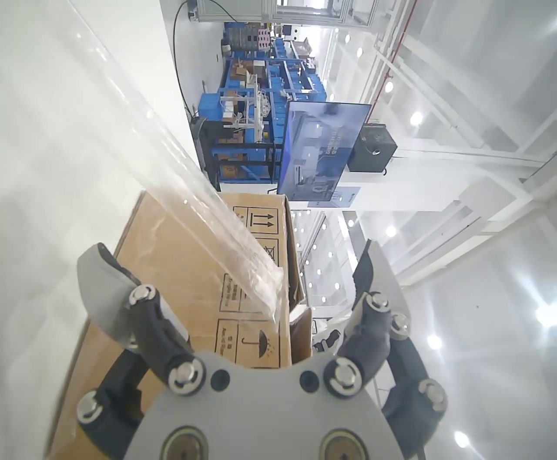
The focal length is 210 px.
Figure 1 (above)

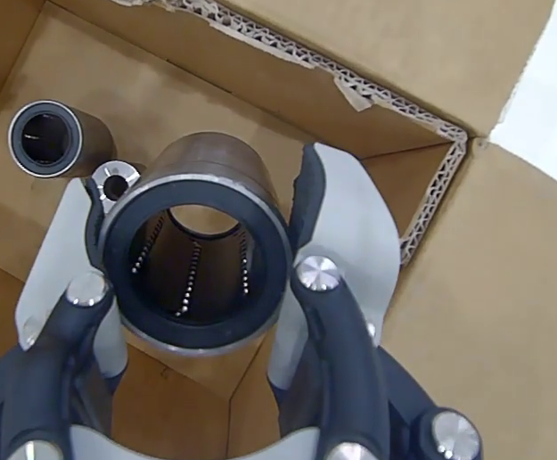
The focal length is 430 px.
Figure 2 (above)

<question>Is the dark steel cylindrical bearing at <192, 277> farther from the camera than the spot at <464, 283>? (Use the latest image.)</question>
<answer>No</answer>
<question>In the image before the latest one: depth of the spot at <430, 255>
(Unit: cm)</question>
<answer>434</answer>
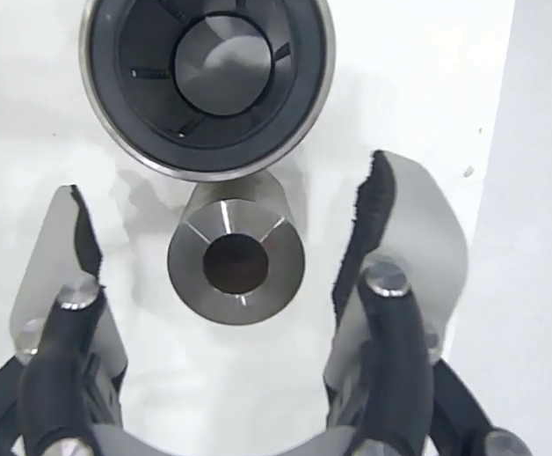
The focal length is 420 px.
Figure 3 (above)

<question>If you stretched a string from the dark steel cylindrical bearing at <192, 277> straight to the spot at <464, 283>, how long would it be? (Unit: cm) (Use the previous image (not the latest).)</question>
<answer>12</answer>
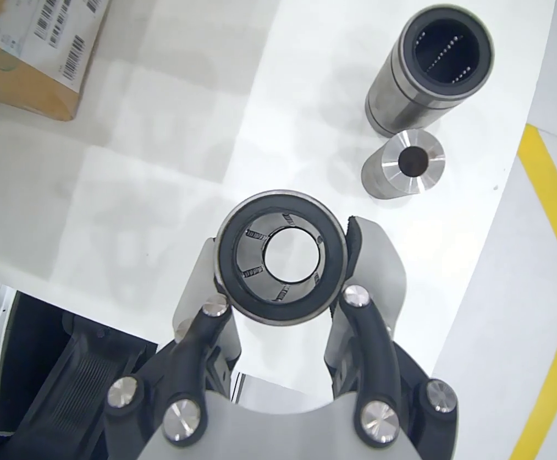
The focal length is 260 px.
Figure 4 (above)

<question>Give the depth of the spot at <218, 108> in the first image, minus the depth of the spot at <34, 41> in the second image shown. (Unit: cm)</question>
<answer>233</answer>
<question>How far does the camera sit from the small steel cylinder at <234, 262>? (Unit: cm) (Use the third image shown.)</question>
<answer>11</answer>
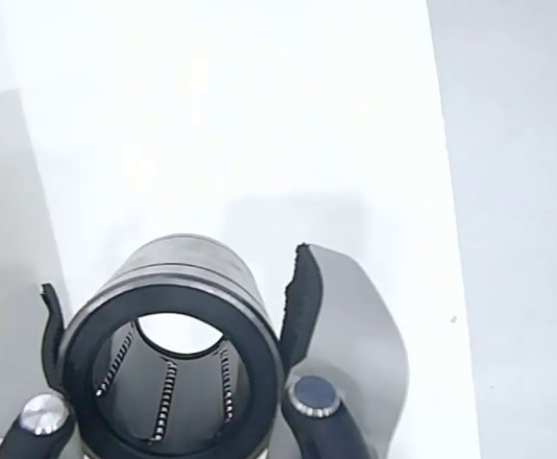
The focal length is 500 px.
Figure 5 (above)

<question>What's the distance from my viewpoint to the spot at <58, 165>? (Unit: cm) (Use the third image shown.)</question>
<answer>15</answer>
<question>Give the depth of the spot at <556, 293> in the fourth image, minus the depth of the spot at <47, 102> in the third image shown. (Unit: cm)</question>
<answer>56</answer>
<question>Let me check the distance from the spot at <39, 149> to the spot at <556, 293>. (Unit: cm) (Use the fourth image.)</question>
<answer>119</answer>
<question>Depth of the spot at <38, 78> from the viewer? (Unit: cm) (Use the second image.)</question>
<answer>31</answer>
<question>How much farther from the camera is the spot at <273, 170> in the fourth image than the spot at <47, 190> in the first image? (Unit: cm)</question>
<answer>9</answer>
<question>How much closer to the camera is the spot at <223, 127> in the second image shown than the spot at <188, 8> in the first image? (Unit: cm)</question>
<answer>167</answer>
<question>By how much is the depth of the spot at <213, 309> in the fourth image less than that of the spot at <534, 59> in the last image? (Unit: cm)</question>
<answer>76</answer>
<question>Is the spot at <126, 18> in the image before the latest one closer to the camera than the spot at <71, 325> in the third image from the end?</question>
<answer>No</answer>
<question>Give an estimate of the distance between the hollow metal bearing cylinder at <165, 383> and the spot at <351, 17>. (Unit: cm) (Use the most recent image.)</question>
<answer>21</answer>
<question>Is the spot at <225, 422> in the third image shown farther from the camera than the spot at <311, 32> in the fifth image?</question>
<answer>No</answer>
